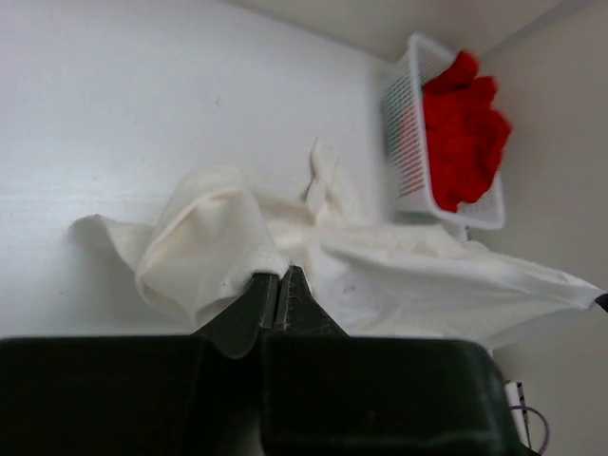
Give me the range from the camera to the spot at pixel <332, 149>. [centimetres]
The spot at pixel <332, 149> sits about 62.7 cm away.
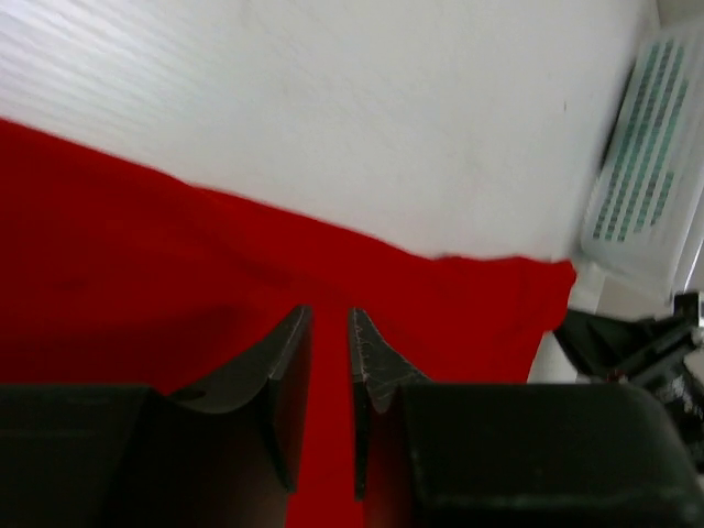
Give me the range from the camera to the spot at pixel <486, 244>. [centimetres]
The spot at pixel <486, 244> sits about 33.8 cm away.
